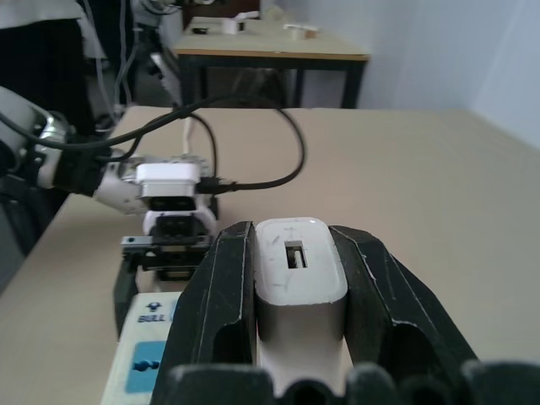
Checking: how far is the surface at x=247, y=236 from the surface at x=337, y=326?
About 3.0 centimetres.
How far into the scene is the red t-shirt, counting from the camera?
I'd need a view that shows the red t-shirt, and this one doesn't.
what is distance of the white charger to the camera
About 8.0 centimetres.
